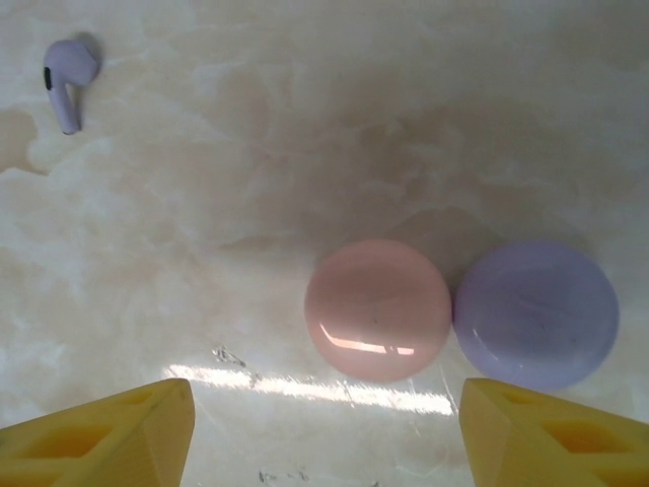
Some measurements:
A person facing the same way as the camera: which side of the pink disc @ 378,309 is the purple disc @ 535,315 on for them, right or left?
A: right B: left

A

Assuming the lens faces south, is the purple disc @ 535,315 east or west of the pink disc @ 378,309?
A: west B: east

A

